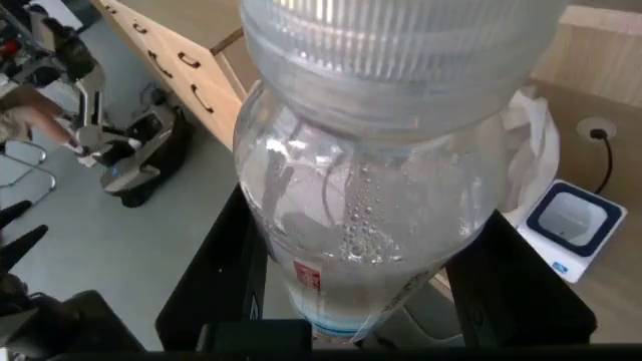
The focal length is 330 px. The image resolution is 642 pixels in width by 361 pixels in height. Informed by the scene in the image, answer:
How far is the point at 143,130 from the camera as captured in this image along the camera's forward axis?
1.907m

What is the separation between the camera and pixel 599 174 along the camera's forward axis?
0.514m

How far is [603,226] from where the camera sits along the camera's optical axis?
46.4 cm

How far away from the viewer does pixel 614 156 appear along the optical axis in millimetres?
516

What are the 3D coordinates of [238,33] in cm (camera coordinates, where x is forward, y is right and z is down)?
(69.6, -17.5, -30.8)

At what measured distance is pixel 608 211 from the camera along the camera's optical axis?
474 mm

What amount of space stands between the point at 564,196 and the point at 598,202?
0.140 feet

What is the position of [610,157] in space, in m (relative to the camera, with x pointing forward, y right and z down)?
(0.516, 0.461, -0.032)

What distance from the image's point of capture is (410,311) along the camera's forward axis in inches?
41.26

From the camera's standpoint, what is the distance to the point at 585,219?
0.474 m

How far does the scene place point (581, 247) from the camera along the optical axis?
45.5cm

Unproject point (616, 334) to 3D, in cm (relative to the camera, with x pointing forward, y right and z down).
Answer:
(39.9, 36.3, 19.2)

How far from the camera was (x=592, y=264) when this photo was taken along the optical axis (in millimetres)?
450
